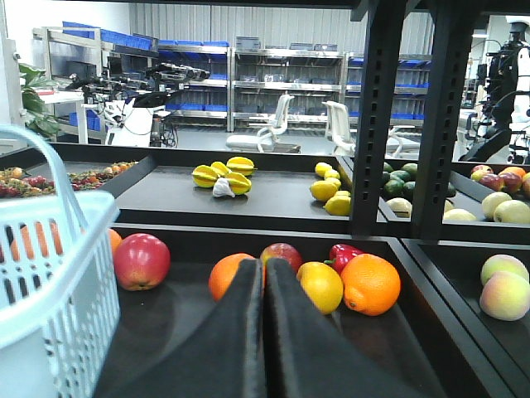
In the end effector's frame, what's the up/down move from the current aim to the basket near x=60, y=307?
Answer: 0.129 m down.
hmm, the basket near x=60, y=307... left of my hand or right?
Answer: Left.
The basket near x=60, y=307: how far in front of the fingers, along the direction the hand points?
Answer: Roughly 0.163 m.
